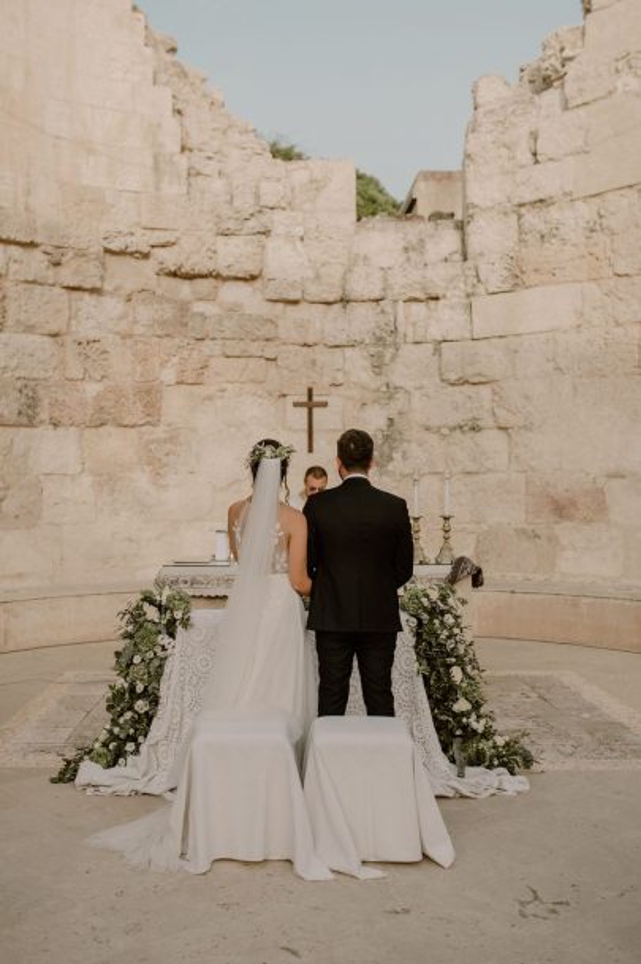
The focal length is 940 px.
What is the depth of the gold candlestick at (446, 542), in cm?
727.7
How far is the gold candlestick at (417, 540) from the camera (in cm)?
748.0
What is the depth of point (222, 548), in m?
6.363
